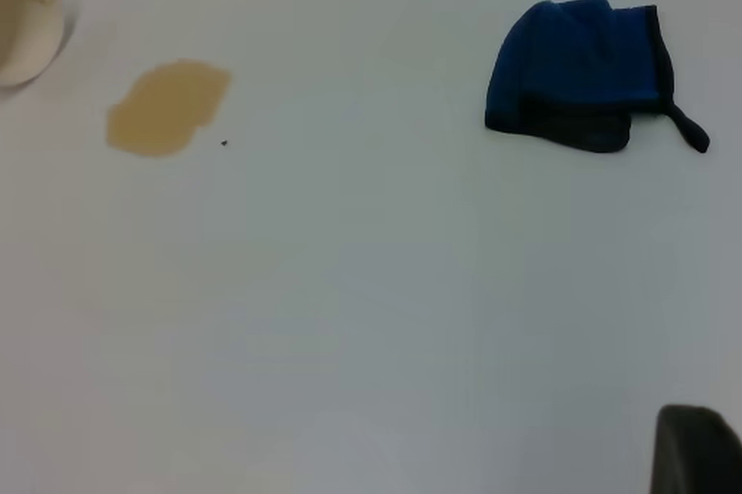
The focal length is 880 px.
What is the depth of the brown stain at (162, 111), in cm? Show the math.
True span ≈ 9.0 cm
Opposite edges: (124, 150), (210, 65)
Span in the image = sqrt((210 - 124)^2 + (150 - 65)^2) = 121 px
Depth = focal length * true span / span in the image = 880 * 9.0 / 121 = 65.5 cm
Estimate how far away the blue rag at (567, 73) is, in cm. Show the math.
True span ≈ 12.5 cm
Opposite edges: (494, 73), (673, 75)
Span in the image = sqrt((673 - 494)^2 + (75 - 73)^2) = 179 px
Depth = focal length * true span / span in the image = 880 * 12.5 / 179 = 61.5 cm
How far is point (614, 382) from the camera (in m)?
0.503
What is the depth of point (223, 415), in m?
0.499
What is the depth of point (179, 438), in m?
0.493
